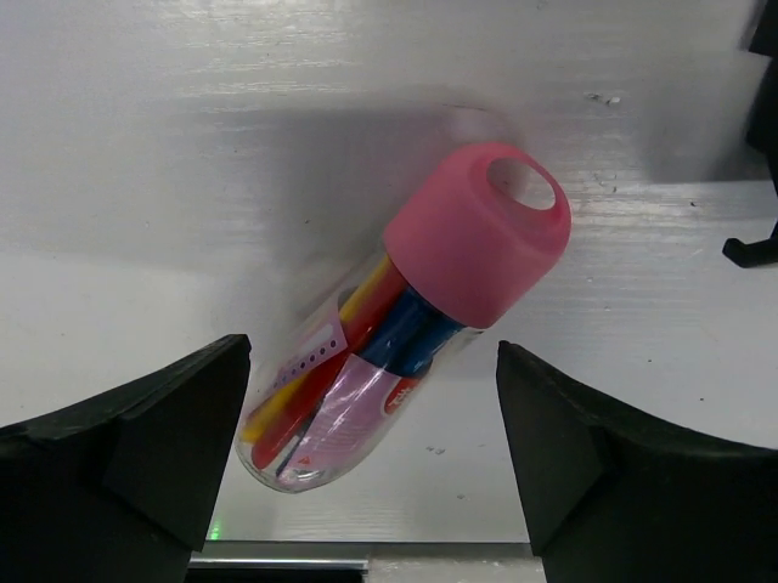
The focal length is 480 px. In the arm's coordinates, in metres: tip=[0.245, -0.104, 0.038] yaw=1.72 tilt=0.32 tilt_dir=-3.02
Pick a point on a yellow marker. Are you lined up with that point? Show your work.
Yellow marker: pixel (258, 422)
Spot straight below the gripper: (369, 348)
Offset right in the picture ≈ -0.037 m
Offset up in the picture ≈ -0.027 m
Picture right, in the arm's axes = (cos(yaw), sin(yaw)) = (cos(1.72), sin(1.72)) = (-0.149, 0.989)
Picture up, in the arm's axes = (-sin(yaw), cos(yaw)) = (-0.989, -0.149)
Move = offset right · picture right + offset up · picture up = -0.037 · (-0.149, 0.989) + (-0.027) · (-0.989, -0.149) = (0.032, -0.033) m
Target = tip + move = (0.245, -0.104) + (0.032, -0.033) = (0.277, -0.137) m
Distance to move = √(0.032² + (-0.033)²) = 0.046 m
Lined up (within 0.02 m)? 0.046 ≥ 0.02, so no
